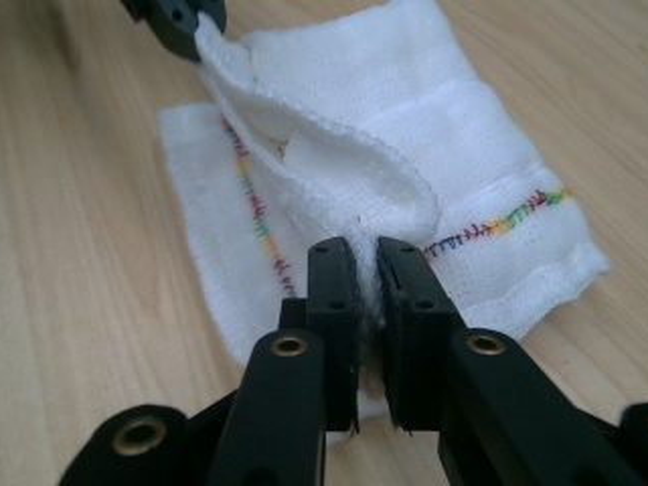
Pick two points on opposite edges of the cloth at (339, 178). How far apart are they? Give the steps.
Physical span ≈ 13.0 cm
Opposite edges: (179, 193), (542, 161)
Span in pixels = √((542 - 179)² + (193 - 161)²) = 364 px
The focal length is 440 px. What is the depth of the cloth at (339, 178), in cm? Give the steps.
Depth = focal length × physical span / span in pixels = 440 × 13.0 / 364 = 15.7 cm
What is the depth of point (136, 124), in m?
0.199
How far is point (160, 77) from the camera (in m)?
0.217
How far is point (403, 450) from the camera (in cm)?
13.4
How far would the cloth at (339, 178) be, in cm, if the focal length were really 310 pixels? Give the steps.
Depth = focal length × physical span / span in pixels = 310 × 13.0 / 364 = 11.1 cm
